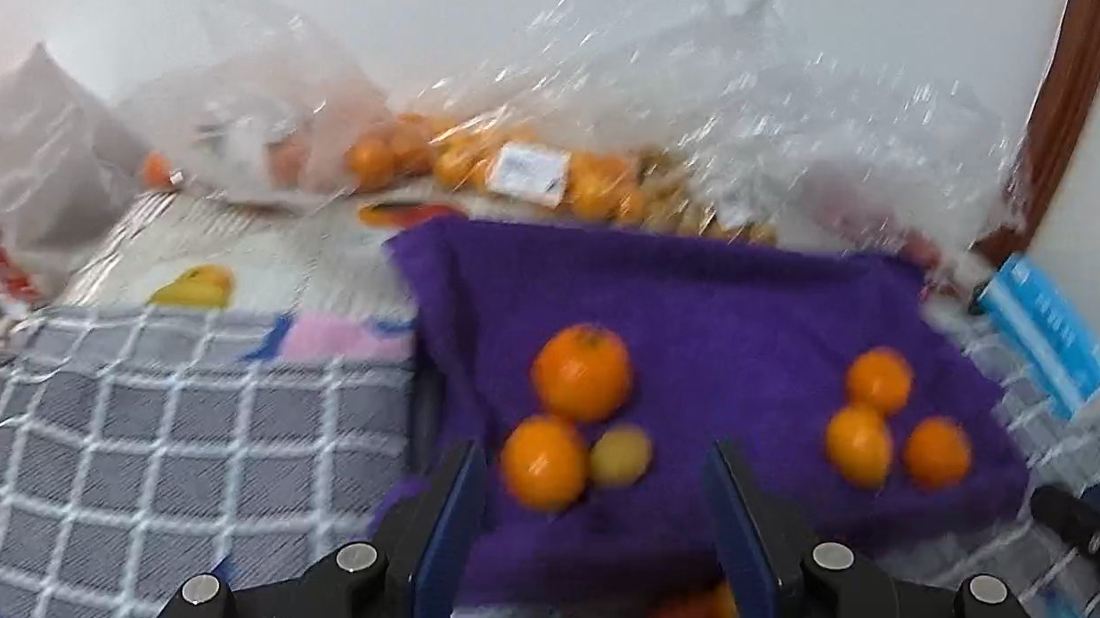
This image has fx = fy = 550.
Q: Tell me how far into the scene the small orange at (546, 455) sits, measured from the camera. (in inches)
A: I'd estimate 7.9 inches.
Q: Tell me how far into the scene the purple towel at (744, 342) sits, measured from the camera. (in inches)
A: I'd estimate 12.8 inches.
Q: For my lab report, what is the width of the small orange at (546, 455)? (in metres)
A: Somewhere near 0.033 metres.
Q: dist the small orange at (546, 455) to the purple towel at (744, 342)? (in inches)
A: 6.6 inches
